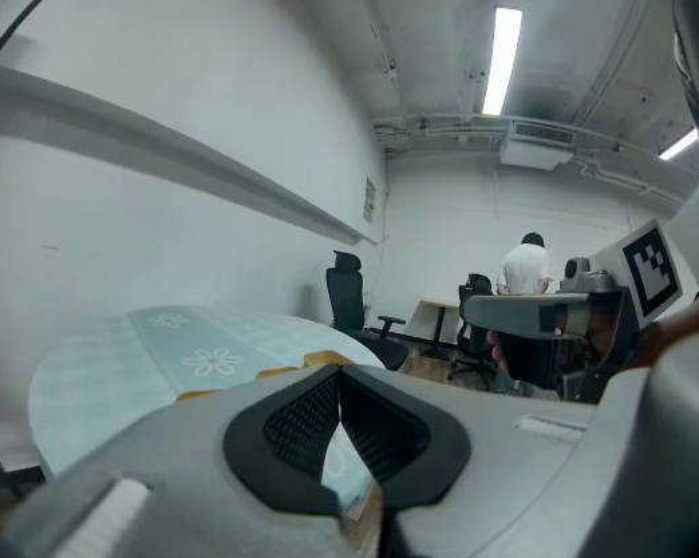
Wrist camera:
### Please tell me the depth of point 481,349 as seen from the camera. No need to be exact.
It's about 184 centimeters away.

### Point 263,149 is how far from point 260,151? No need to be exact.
Straight line: 3 centimeters.

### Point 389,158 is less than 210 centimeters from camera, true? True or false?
false

